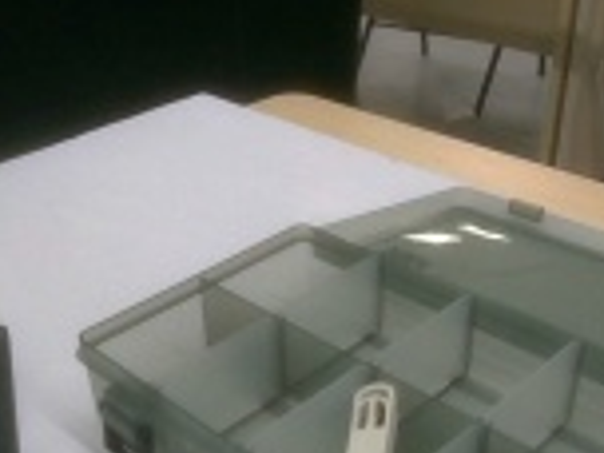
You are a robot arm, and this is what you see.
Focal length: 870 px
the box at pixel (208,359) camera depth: 0.319 m
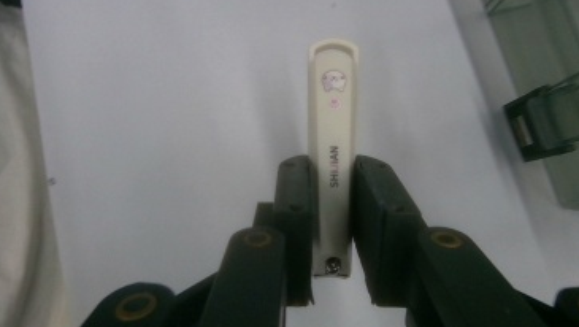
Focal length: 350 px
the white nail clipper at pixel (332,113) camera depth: 0.082 m
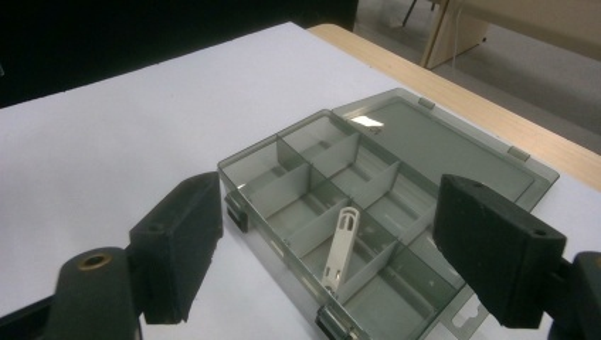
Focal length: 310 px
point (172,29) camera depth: 0.529 m
